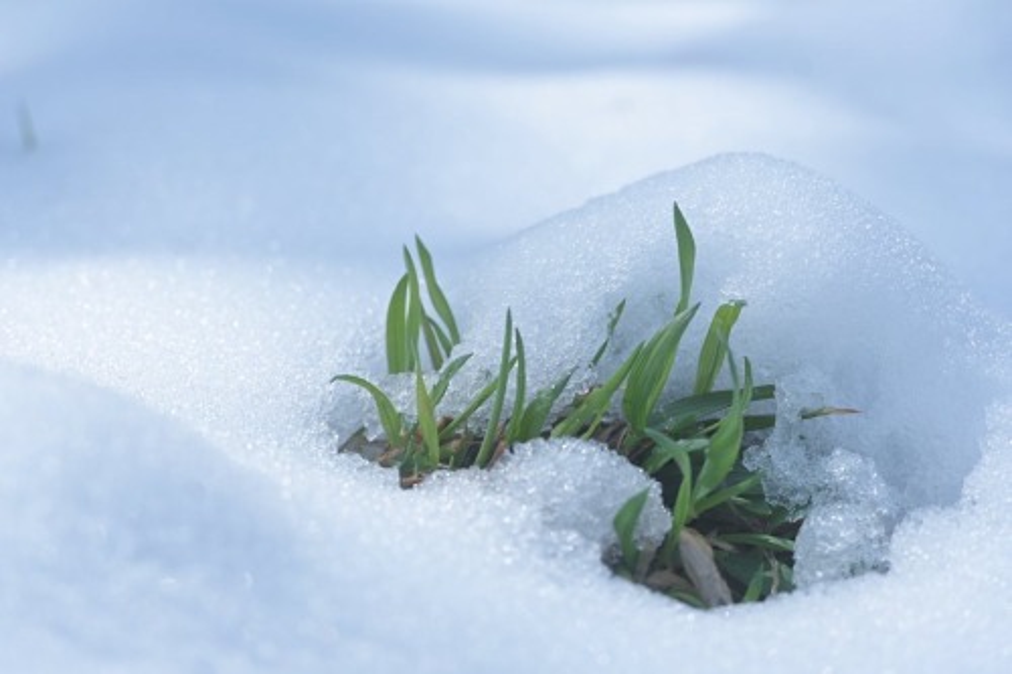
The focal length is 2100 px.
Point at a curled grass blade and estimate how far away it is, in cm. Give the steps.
Location: (498, 397)
Edge pixels: (484, 466), (511, 312)
Size in the image = √((511 - 484)² + (466 - 312)²) = 156 px
Real size ≈ 4.5 cm
Distance from the camera = focal length · real size / size in the image = 2100 · 4.5 / 156 = 60.6 cm
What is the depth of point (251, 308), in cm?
74.5
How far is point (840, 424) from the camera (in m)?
0.62
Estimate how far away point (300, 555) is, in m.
0.54
